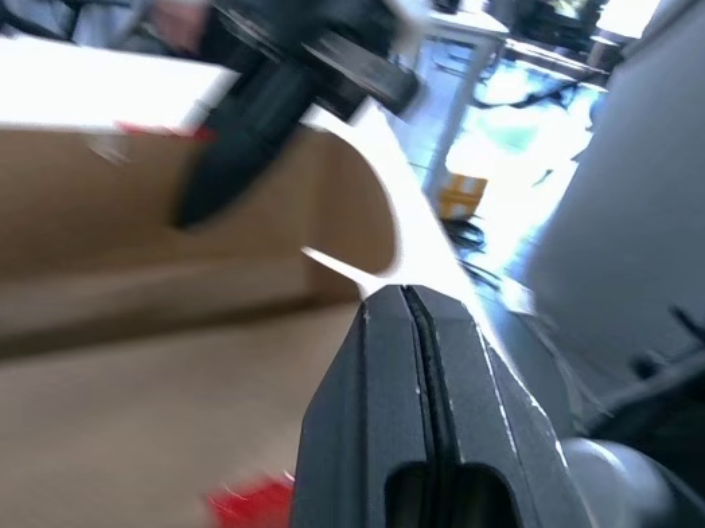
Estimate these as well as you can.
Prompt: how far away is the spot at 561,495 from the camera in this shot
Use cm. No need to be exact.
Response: 6 centimeters.

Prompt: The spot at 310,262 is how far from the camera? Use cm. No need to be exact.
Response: 26 centimeters.

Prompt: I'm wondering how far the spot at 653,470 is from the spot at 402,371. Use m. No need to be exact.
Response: 0.40 meters.

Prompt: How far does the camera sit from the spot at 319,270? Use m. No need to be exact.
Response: 0.26 meters.

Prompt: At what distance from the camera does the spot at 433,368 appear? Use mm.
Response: 68 millimeters.

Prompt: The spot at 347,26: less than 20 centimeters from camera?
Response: Yes.

